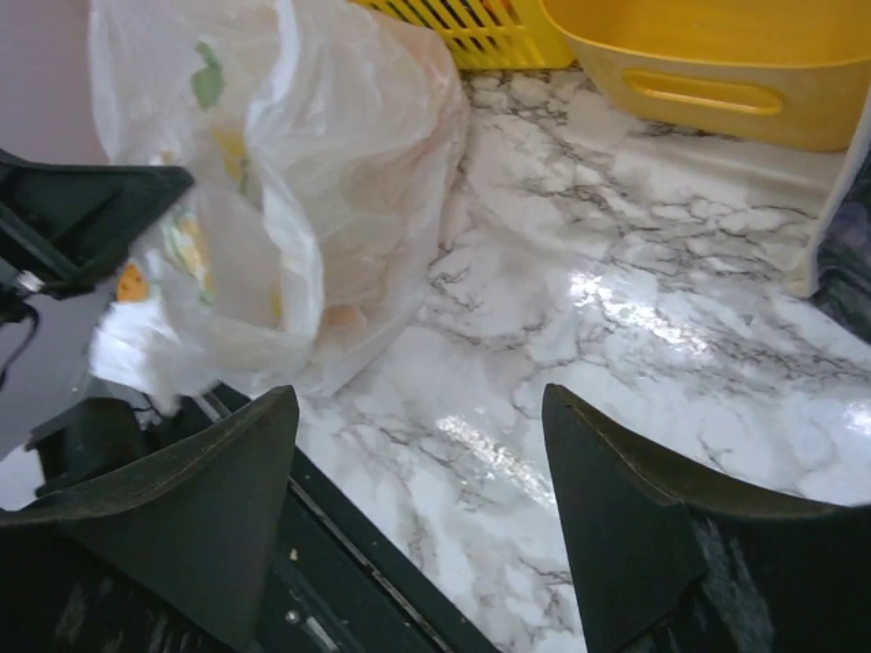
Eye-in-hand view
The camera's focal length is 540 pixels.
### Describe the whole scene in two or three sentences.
A shiny white surface with grey marble-like veins fills much of the view. A crinkled, whitish plastic bag stands on the left, and two yellow plastic containers, one of them slotted, sit along the top. Dark gripper fingers reach in from the bottom, and other dark robot or equipment parts show on the left.

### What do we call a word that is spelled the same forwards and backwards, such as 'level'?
A word that reads the same in both directions is called a palindrome.

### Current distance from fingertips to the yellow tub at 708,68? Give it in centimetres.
Approx. 22.1 centimetres

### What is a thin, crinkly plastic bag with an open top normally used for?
Carrying or storing items

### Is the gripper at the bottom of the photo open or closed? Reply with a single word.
Open

